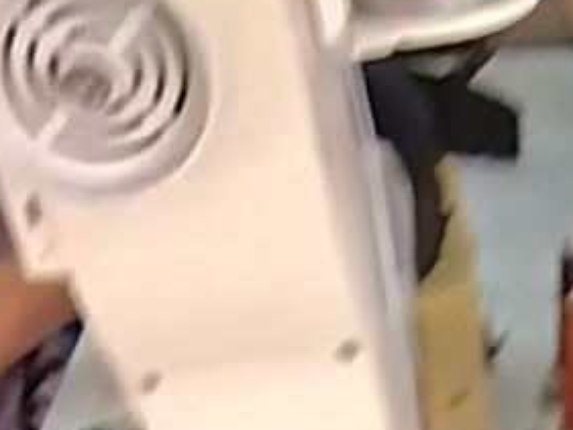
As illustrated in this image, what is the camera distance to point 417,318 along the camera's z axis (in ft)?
3.071

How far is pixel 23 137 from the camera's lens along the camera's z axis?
1.769 feet

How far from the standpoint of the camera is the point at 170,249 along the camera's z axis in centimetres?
56.4

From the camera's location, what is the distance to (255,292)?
593 millimetres

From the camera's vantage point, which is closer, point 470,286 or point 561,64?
point 470,286

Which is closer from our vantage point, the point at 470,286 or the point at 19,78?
the point at 19,78

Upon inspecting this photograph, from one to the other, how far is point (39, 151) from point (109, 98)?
0.050m

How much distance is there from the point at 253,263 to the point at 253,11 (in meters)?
0.119

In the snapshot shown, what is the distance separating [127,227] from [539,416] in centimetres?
42.8

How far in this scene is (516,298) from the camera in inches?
40.78

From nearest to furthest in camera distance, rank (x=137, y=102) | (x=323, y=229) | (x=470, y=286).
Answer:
(x=137, y=102) < (x=323, y=229) < (x=470, y=286)

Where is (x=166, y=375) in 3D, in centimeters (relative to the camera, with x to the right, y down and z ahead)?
(-6.1, 8.2, 62.7)

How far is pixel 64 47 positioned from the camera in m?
0.511

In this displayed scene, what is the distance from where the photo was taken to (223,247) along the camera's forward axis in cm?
56.7

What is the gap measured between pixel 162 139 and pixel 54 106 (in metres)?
0.048

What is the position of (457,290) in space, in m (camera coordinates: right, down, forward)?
(0.137, 0.061, 0.968)

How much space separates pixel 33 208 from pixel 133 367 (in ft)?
0.353

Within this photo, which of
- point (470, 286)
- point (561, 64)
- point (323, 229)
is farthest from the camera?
point (561, 64)

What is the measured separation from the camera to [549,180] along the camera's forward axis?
1.070 metres

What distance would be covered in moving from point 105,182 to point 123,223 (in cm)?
2.7

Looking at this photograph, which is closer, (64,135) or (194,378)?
(64,135)

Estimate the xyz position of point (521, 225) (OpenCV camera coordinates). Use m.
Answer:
(0.209, 0.009, 1.068)

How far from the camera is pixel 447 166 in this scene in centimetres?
116.3
